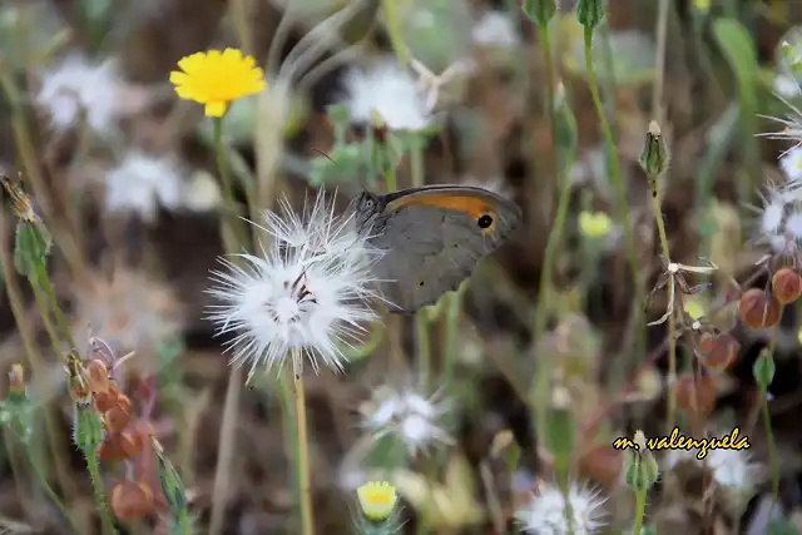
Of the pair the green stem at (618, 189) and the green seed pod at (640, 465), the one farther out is the green stem.
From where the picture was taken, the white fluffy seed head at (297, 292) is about 255 mm away.
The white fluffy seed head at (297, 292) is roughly 30 mm across.
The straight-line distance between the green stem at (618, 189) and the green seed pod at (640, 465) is 62 mm.
